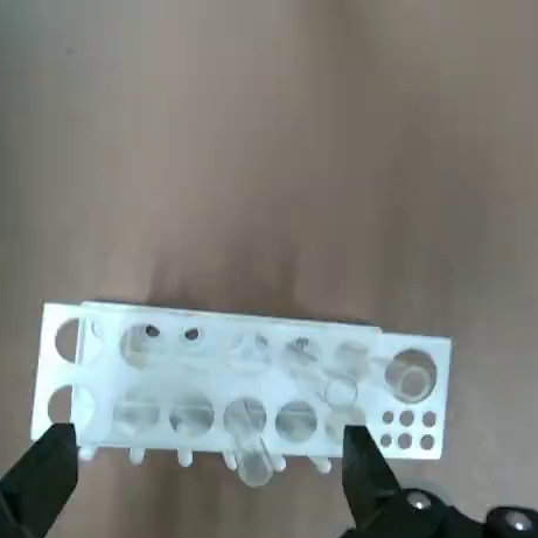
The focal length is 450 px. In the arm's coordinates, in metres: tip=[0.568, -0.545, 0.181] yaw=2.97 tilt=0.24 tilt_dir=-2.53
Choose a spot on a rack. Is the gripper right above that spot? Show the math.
Rack: pixel (240, 438)
Going straight down, the gripper lands at: (197, 389)
Offset right in the image ≈ 0.023 m
Offset up in the image ≈ -0.026 m
Image right, in the arm's axes = (cos(yaw), sin(yaw)) = (cos(2.97), sin(2.97)) = (-0.985, 0.171)
Image up, in the arm's axes = (-sin(yaw), cos(yaw)) = (-0.171, -0.985)
Move = offset right × image right + offset up × image up = 0.023 × (-0.985, 0.171) + (-0.026) × (-0.171, -0.985) = (-0.018, 0.030) m
Target = tip + move = (0.568, -0.545) + (-0.018, 0.030) = (0.550, -0.515) m
Length of the move = √((-0.018)² + 0.030²) = 0.035 m
Lined up (within 0.02 m)? 0.035 ≥ 0.02, so no
